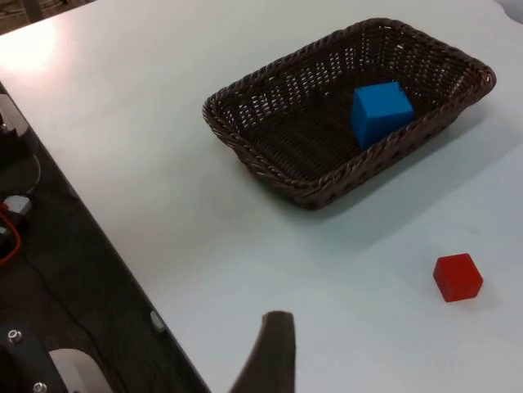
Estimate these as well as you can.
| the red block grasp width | 3.9 cm |
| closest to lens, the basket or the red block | the red block |
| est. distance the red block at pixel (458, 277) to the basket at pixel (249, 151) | 22.4 cm |
